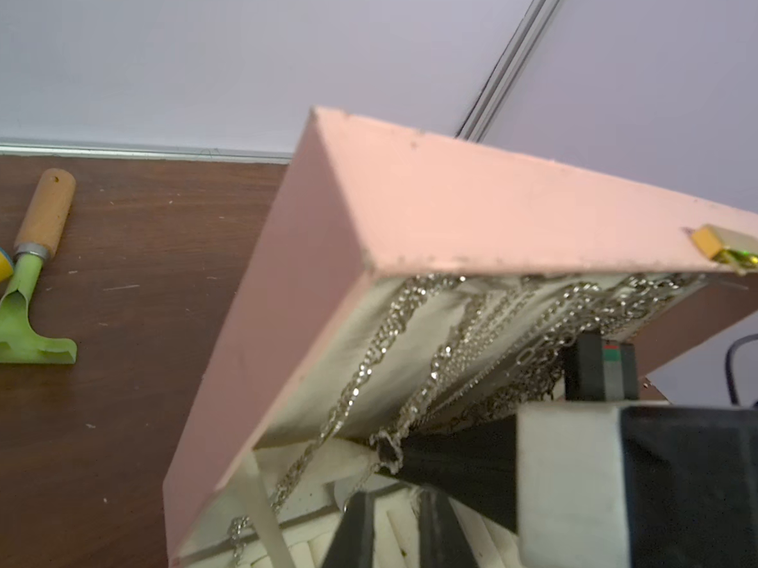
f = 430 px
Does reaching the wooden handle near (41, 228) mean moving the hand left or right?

left

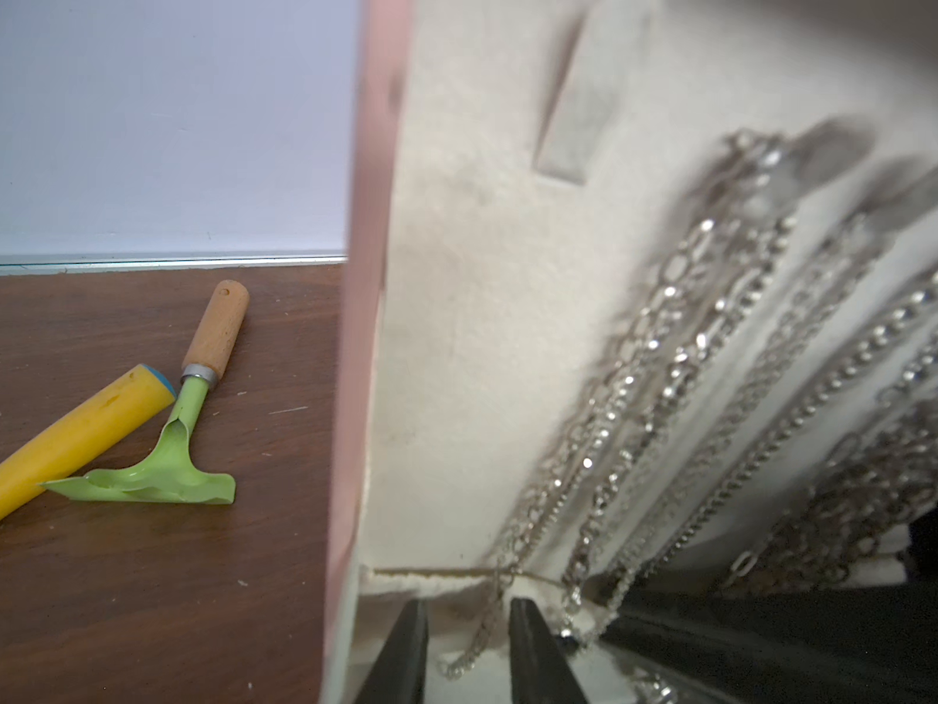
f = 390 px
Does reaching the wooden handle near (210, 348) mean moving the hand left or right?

left

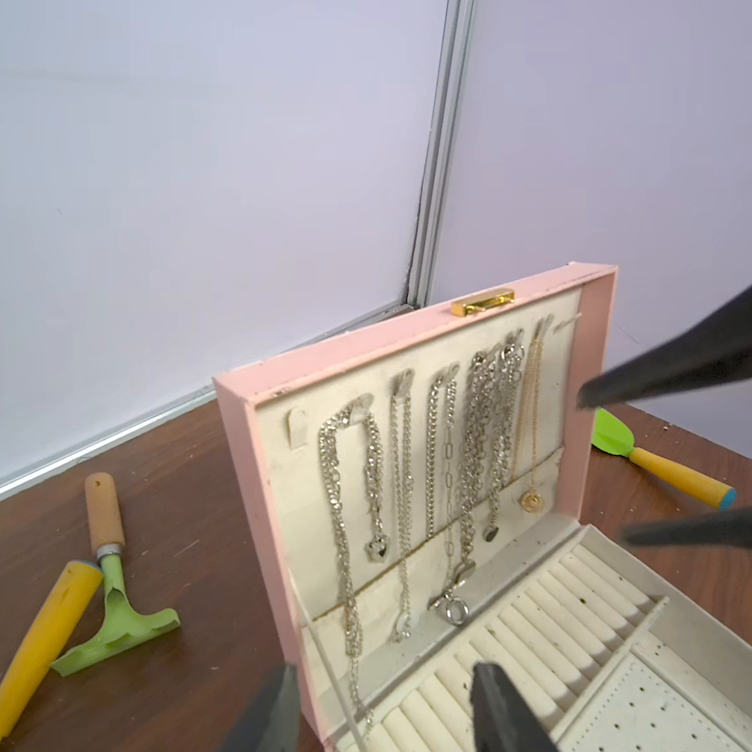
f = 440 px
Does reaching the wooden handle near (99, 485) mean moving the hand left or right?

left

